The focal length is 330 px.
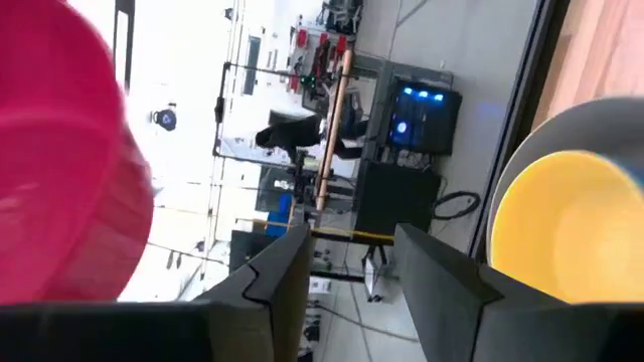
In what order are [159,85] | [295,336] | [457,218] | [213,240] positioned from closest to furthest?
[295,336]
[457,218]
[159,85]
[213,240]

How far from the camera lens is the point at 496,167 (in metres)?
0.349

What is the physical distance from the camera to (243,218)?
4383mm

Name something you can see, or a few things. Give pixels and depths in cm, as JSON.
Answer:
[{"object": "grey bowl", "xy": [604, 116], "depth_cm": 19.2}, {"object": "yellow bowl", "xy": [574, 226], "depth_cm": 23.8}]

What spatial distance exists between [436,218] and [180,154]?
324.1 cm

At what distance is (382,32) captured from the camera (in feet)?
13.930

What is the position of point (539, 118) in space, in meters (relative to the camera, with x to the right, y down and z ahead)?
(0.215, -0.066, 0.323)

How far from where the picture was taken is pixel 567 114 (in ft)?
0.692

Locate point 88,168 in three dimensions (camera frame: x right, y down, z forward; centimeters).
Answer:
(-8.5, -0.6, 11.6)

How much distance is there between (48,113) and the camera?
0.387ft

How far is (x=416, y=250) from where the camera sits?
0.085m

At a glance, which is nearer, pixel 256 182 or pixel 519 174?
pixel 519 174

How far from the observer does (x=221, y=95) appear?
3.954 meters

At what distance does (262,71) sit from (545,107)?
400.2 centimetres

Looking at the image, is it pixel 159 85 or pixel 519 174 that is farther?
pixel 159 85

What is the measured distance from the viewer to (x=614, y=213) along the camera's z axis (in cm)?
21.3

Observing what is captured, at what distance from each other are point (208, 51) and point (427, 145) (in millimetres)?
2907

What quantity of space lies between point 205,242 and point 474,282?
186.99 inches
